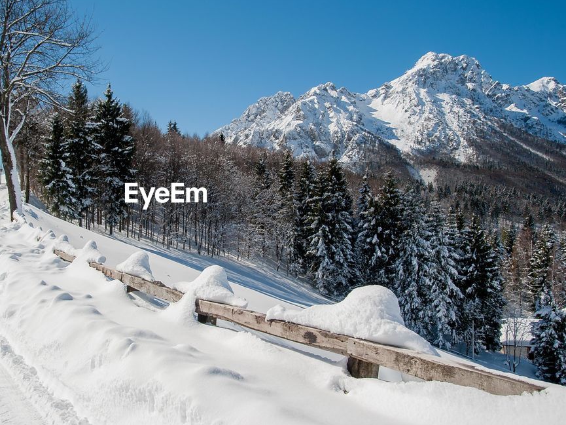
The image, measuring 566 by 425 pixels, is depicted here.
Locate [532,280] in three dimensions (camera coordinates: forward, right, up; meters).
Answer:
(54.13, 32.33, -8.80)

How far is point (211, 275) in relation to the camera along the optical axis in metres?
5.17

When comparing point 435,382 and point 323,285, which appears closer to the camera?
point 435,382

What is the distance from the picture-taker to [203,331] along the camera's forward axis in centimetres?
474

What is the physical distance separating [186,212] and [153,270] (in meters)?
28.1

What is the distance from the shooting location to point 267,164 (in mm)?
62167

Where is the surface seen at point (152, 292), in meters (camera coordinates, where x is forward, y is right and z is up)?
(5.52, -2.04, -1.24)

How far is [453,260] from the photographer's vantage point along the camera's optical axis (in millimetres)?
33703

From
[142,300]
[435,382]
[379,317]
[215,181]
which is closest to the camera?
[435,382]

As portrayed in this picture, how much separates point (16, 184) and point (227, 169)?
92.5 ft

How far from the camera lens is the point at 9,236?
406 inches

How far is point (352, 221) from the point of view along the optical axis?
37.6m

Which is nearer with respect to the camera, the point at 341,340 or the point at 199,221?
the point at 341,340

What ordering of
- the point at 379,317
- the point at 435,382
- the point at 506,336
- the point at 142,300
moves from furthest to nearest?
the point at 506,336 → the point at 142,300 → the point at 379,317 → the point at 435,382

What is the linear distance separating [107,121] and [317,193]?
20.7 meters

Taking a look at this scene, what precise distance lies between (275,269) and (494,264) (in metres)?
20.8

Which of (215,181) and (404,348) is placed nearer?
(404,348)

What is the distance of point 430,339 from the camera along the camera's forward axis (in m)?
34.1

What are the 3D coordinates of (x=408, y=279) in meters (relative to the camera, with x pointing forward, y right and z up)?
(33.77, 10.55, -5.68)

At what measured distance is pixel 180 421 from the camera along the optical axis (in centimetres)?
290

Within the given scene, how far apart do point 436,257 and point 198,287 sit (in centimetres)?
3193

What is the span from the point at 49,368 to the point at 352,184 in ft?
241

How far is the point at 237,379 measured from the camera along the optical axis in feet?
11.1
